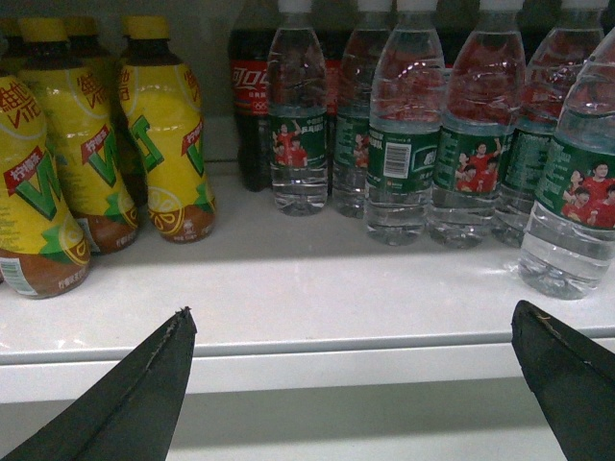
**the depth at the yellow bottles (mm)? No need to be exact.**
337 mm.

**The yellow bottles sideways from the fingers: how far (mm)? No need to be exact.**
140 mm to the left.

